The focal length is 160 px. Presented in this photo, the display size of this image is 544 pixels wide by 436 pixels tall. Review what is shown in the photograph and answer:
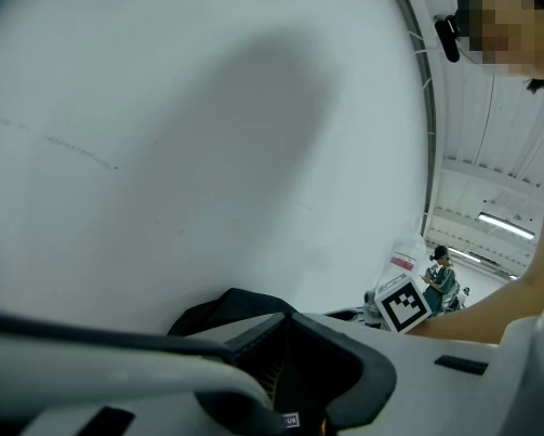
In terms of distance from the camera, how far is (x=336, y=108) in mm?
343

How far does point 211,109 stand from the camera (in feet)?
0.656

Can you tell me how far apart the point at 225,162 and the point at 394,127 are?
0.812 meters

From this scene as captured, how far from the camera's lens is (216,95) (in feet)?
0.649

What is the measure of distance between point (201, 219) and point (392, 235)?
1.262m

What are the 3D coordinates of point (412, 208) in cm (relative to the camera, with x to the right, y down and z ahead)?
(153.5, -14.2, 143.6)

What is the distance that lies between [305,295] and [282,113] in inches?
18.91

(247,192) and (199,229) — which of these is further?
(247,192)

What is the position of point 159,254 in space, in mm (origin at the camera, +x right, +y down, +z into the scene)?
(-159, 48, 203)

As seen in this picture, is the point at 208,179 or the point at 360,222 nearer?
the point at 208,179

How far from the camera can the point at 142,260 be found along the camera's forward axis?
189 millimetres

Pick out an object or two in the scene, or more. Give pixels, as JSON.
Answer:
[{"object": "tiny tag", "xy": [290, 420]}, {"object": "marker cube", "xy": [406, 304]}]

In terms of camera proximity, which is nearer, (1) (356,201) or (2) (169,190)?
(2) (169,190)

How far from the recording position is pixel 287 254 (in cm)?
36.2

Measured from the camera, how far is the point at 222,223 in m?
0.254

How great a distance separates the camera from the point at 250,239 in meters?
0.292

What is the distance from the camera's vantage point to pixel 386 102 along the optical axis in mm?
506

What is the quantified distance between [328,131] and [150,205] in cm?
37.0
